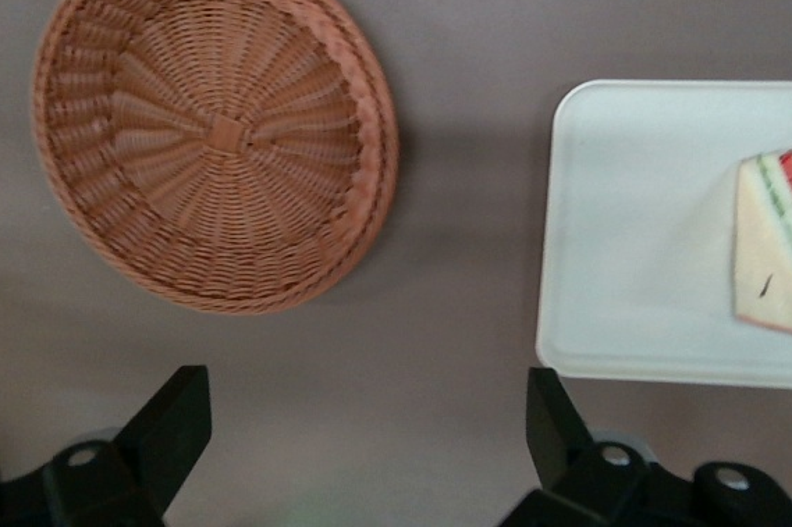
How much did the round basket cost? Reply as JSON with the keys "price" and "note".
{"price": null, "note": "The photo doesn't show what the basket cost."}
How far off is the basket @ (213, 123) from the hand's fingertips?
34.9 centimeters
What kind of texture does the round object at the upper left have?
A woven, wicker-like texture
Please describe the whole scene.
A round reddish-brown basket sits at the upper left of a plain grey-brown surface, with a white rounded-corner tray on the right. A pale wedge that looks like a sandwich, with green and red at its edge, lies on the tray and is cut off by the edge of the photo. Two black gripper fingers reach in from the bottom corners.
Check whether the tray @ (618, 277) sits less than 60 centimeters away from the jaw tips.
yes
